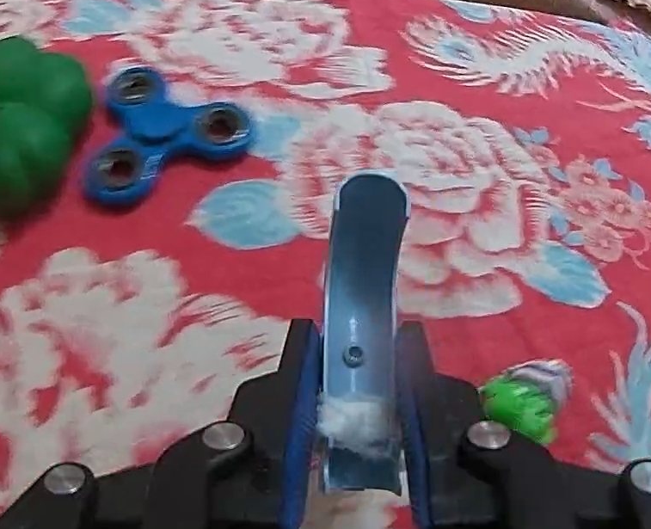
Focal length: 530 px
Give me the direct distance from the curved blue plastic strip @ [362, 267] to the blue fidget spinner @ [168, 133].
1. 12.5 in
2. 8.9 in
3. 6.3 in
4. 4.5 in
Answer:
4
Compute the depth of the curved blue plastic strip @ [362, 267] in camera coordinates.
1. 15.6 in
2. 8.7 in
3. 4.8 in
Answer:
3
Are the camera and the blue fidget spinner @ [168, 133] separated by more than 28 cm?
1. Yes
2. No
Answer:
2
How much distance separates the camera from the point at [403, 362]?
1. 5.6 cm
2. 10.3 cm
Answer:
2
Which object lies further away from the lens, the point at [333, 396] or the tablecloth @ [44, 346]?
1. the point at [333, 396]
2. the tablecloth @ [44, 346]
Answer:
2
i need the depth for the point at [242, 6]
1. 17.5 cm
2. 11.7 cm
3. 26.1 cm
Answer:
3
